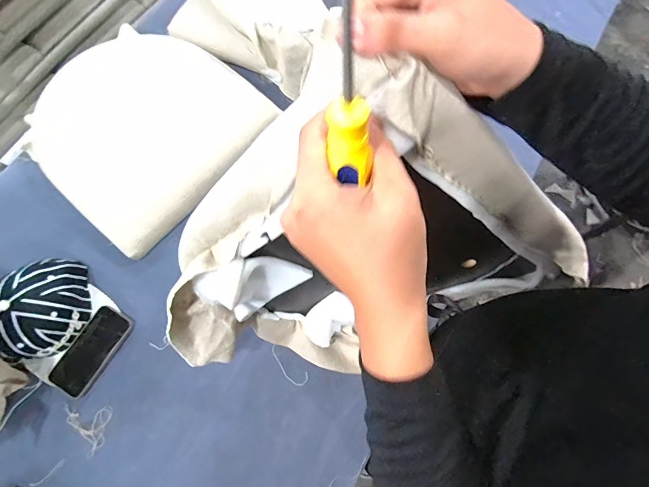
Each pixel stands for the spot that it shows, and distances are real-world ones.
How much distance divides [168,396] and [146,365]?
7.1 centimetres

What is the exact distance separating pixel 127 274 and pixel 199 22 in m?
0.609

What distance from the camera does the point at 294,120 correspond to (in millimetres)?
329

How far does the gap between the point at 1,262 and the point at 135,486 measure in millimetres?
515

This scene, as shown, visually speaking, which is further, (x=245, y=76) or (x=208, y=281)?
(x=245, y=76)

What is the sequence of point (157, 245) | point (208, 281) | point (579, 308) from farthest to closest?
point (157, 245), point (208, 281), point (579, 308)

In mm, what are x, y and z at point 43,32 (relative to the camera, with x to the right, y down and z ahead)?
(-879, -659, 1145)

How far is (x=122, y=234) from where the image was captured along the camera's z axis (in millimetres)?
716

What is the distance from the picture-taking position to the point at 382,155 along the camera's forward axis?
23.5cm

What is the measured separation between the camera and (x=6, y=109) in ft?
3.628

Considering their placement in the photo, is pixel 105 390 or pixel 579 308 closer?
pixel 579 308

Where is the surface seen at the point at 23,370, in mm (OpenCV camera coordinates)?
(-549, 231, 669)

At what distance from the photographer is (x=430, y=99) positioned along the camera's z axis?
259 mm

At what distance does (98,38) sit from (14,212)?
0.843 metres

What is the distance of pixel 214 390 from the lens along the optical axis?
0.688m

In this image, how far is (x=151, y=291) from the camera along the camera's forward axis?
72.2cm

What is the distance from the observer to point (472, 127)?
0.299m

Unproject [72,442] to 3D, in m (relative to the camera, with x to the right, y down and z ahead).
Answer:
(-0.449, 0.355, 0.654)

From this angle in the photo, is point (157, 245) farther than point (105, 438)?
Yes

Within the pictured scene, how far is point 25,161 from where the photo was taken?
0.829 metres

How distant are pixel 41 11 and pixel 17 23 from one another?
0.083m

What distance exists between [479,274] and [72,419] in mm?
741

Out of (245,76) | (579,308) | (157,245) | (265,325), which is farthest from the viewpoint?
(245,76)
